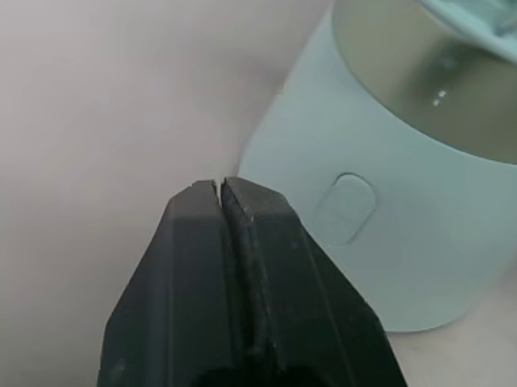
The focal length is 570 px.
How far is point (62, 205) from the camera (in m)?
0.157
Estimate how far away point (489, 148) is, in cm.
11.2
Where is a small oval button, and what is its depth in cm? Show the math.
Pixel: (353, 209)
Edges: (322, 199), (362, 227)
Span in pixels = √((362 - 322)² + (227 - 199)²) = 49 px
Physical span ≈ 1.1 cm
Depth = focal length · physical span / span in pixels = 570 · 1.1 / 49 = 12.8 cm
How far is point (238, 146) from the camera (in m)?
0.180
